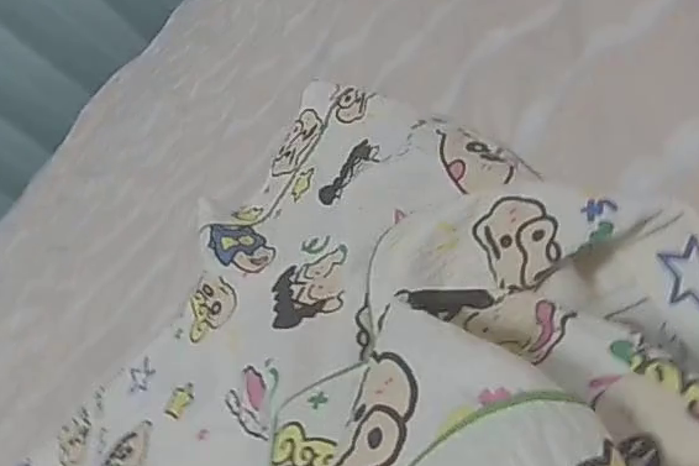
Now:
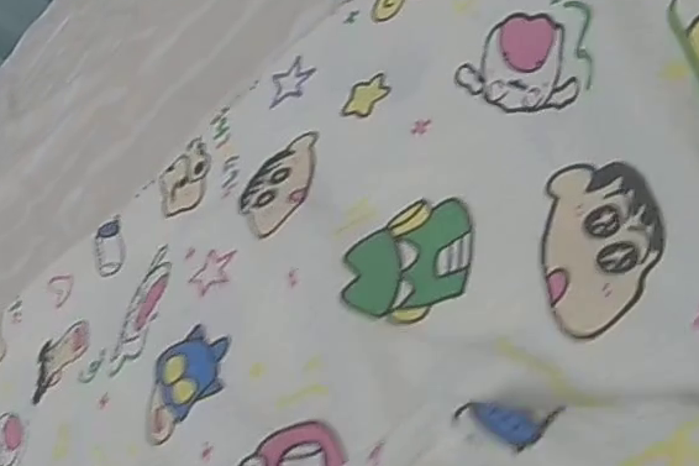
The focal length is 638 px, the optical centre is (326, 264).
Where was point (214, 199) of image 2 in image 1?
[90, 460]
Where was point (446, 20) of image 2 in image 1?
[224, 353]
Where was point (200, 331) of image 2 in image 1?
out of view
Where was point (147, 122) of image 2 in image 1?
[60, 375]
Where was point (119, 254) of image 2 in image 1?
out of view
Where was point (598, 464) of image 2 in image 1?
out of view
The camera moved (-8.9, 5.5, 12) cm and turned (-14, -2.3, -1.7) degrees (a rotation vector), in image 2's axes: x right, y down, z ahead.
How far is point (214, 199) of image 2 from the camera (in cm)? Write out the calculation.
Match in image 1: (90, 460)
Lens distortion: too large to triangulate
Depth by eye: about 30.6 cm
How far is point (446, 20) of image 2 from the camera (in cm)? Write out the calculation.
Match in image 1: (224, 353)
Lens distortion: too large to triangulate
Depth by eye: about 23.5 cm
